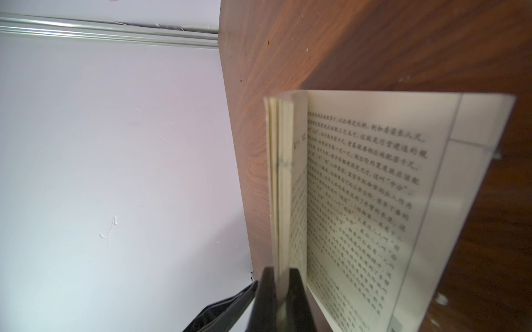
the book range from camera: 99 millimetres
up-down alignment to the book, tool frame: Up 46 millimetres
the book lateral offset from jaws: Right 53 millimetres
